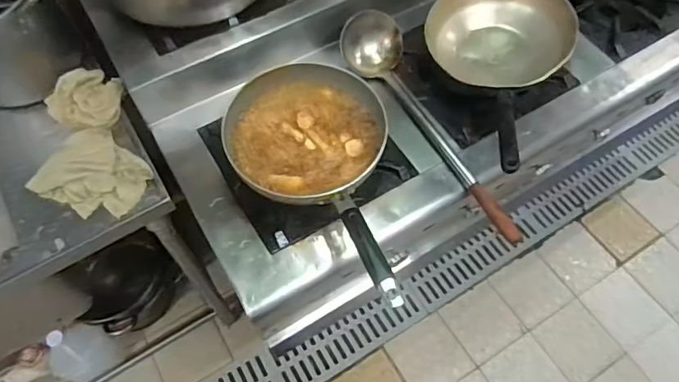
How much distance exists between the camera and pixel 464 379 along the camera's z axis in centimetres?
169.8

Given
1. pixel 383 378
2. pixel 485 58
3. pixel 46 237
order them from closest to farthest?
pixel 46 237 < pixel 485 58 < pixel 383 378

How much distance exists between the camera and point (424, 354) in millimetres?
1743

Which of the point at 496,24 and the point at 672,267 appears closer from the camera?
the point at 496,24

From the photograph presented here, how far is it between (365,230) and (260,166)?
26.6 centimetres

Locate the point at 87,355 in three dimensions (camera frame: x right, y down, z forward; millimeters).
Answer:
(-761, 496, 1534)

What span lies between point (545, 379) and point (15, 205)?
1627 millimetres

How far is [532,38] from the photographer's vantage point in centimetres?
104.4

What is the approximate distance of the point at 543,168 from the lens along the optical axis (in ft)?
3.618

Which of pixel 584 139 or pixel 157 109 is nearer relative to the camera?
pixel 157 109

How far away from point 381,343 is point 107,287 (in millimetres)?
936

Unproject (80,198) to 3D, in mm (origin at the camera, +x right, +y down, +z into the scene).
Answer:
(-459, 13, 896)

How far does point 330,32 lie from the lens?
117.6cm

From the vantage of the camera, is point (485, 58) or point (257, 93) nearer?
point (257, 93)

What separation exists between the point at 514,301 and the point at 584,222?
0.469m

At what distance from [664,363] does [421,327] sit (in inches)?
33.42

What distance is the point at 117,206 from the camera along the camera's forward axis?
0.895 meters

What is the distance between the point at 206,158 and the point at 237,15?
0.309 meters

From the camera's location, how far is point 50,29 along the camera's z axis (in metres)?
1.029

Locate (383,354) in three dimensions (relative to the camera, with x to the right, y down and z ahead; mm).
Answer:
(150, 563, 1739)

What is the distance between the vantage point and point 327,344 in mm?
1748

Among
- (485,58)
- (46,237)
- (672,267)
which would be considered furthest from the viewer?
(672,267)

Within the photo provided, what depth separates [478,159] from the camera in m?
0.997
